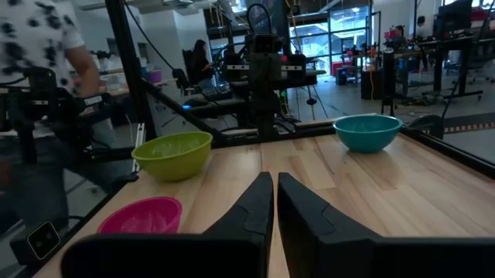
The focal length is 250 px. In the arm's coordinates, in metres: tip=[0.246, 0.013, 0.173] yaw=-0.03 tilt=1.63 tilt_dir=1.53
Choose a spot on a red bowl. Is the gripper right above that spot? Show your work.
Red bowl: pixel (150, 216)
Spot straight below the gripper: below the picture
Gap right in the picture ~ -0.198 m
Gap up in the picture ~ 0.256 m
Picture right, in the arm's axes = (cos(yaw), sin(yaw)) = (cos(-0.03), sin(-0.03)) = (1.000, -0.030)
Picture up, in the arm's axes = (-sin(yaw), cos(yaw)) = (0.030, 1.000)
Move = gap right * picture right + gap up * picture up = -0.198 * (1.000, -0.030) + 0.256 * (0.030, 1.000) = (-0.190, 0.262) m
New position = tip + move = (0.246, 0.013) + (-0.190, 0.262) = (0.056, 0.275) m
Distance to move = sqrt((-0.190)**2 + 0.262**2) = 0.324 m
Lined up (within 0.02 m)? 0.324 >= 0.02, so no
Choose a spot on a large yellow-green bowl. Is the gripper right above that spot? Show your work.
Large yellow-green bowl: pixel (171, 157)
Spot straight below the gripper: below the picture
Gap right in the picture ~ -0.190 m
Gap up in the picture ~ 0.386 m
Picture right, in the arm's axes = (cos(yaw), sin(yaw)) = (cos(-0.03), sin(-0.03)) = (1.000, -0.030)
Picture up, in the arm's axes = (-sin(yaw), cos(yaw)) = (0.030, 1.000)
Move = gap right * picture right + gap up * picture up = -0.190 * (1.000, -0.030) + 0.386 * (0.030, 1.000) = (-0.178, 0.392) m
New position = tip + move = (0.246, 0.013) + (-0.178, 0.392) = (0.068, 0.405) m
Distance to move = sqrt((-0.178)**2 + 0.392**2) = 0.431 m
Lined up (within 0.02 m)? 0.431 >= 0.02, so no
